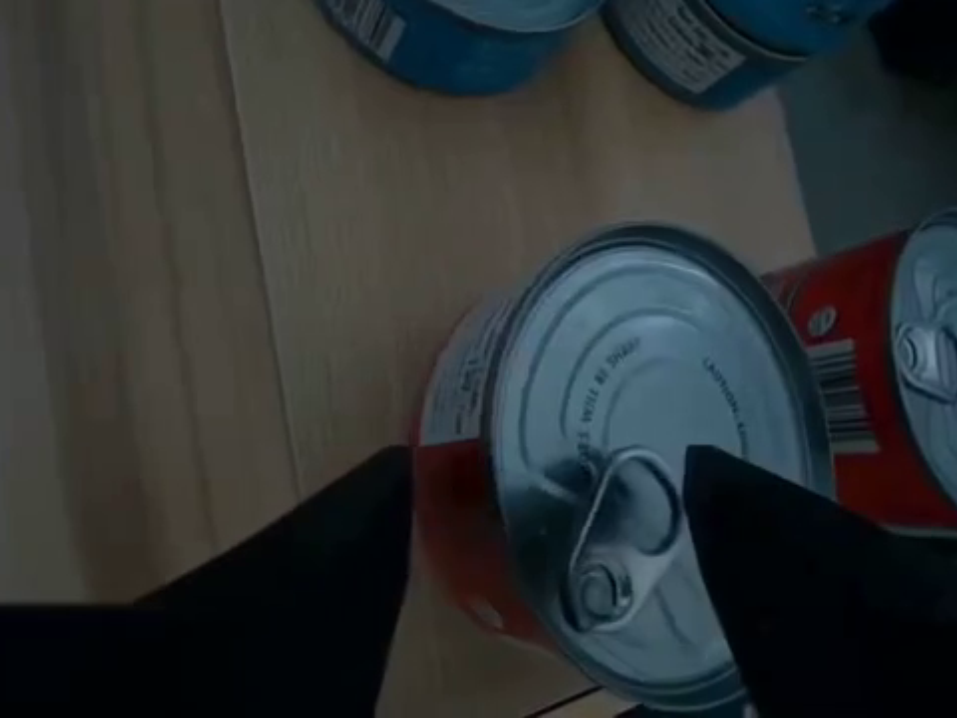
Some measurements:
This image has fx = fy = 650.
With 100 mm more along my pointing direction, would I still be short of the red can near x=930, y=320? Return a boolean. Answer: false
